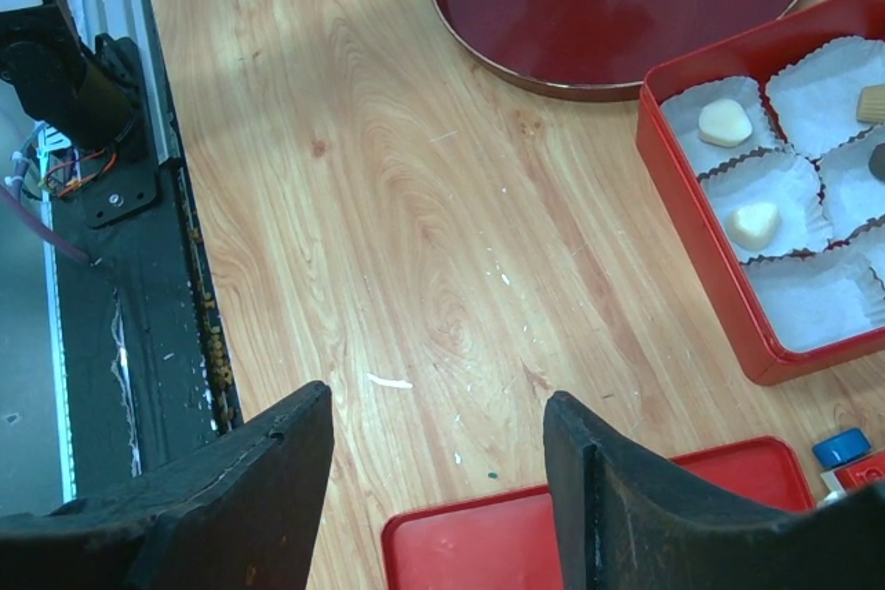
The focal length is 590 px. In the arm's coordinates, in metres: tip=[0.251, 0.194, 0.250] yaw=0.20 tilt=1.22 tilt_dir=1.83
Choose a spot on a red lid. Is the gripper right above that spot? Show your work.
Red lid: pixel (472, 558)
Going straight down, the gripper lands at: (521, 479)
Offset right in the image ≈ -0.031 m
Offset up in the image ≈ -0.046 m
Image right, in the arm's axes = (cos(yaw), sin(yaw)) = (cos(0.20), sin(0.20)) = (0.980, 0.199)
Image up, in the arm's axes = (-sin(yaw), cos(yaw)) = (-0.199, 0.980)
Move = offset right × image right + offset up × image up = -0.031 × (0.980, 0.199) + (-0.046) × (-0.199, 0.980) = (-0.021, -0.051) m
Goal = tip + move = (0.251, 0.194) + (-0.021, -0.051) = (0.230, 0.143) m
Distance to move = √((-0.021)² + (-0.051)²) = 0.055 m
Lined up (within 0.02 m)? 0.055 ≥ 0.02, so no
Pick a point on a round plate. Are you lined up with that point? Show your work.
Round plate: pixel (574, 48)
Going straight down, the gripper lands at: (521, 479)
Offset right in the image ≈ 0.054 m
Offset up in the image ≈ 0.318 m
Image right, in the arm's axes = (cos(yaw), sin(yaw)) = (cos(0.20), sin(0.20)) = (0.980, 0.199)
Image up, in the arm's axes = (-sin(yaw), cos(yaw)) = (-0.199, 0.980)
Move = offset right × image right + offset up × image up = 0.054 × (0.980, 0.199) + 0.318 × (-0.199, 0.980) = (-0.010, 0.322) m
Goal = tip + move = (0.251, 0.194) + (-0.010, 0.322) = (0.241, 0.516) m
Distance to move = √((-0.010)² + 0.322²) = 0.322 m
Lined up (within 0.02 m)? 0.322 ≥ 0.02, so no
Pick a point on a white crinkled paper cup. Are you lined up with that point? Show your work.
White crinkled paper cup: pixel (812, 90)
Going straight down, the gripper lands at: (521, 479)
Offset right in the image ≈ 0.206 m
Offset up in the image ≈ 0.245 m
Image right, in the arm's axes = (cos(yaw), sin(yaw)) = (cos(0.20), sin(0.20)) = (0.980, 0.199)
Image up, in the arm's axes = (-sin(yaw), cos(yaw)) = (-0.199, 0.980)
Move = offset right × image right + offset up × image up = 0.206 × (0.980, 0.199) + 0.245 × (-0.199, 0.980) = (0.153, 0.281) m
Goal = tip + move = (0.251, 0.194) + (0.153, 0.281) = (0.404, 0.475) m
Distance to move = √(0.153² + 0.281²) = 0.320 m
Lined up (within 0.02 m)? 0.320 ≥ 0.02, so no
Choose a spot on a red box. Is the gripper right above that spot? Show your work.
Red box: pixel (772, 47)
Going straight down, the gripper lands at: (521, 479)
Offset right in the image ≈ 0.178 m
Offset up in the image ≈ 0.264 m
Image right, in the arm's axes = (cos(yaw), sin(yaw)) = (cos(0.20), sin(0.20)) = (0.980, 0.199)
Image up, in the arm's axes = (-sin(yaw), cos(yaw)) = (-0.199, 0.980)
Move = offset right × image right + offset up × image up = 0.178 × (0.980, 0.199) + 0.264 × (-0.199, 0.980) = (0.122, 0.294) m
Goal = tip + move = (0.251, 0.194) + (0.122, 0.294) = (0.373, 0.488) m
Distance to move = √(0.122² + 0.294²) = 0.318 m
Lined up (within 0.02 m)? 0.318 ≥ 0.02, so no
